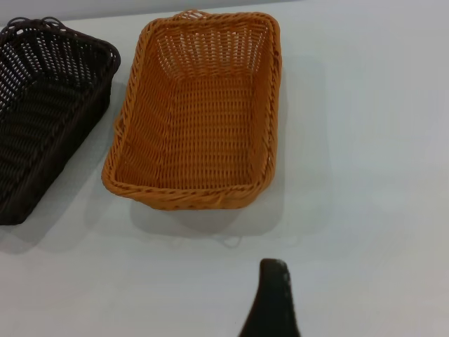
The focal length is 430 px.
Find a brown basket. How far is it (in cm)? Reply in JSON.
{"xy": [195, 145], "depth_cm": 56.5}
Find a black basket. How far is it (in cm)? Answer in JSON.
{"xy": [58, 70], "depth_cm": 64.8}
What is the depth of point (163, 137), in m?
0.575
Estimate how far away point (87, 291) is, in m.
0.487
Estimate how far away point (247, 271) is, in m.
0.476
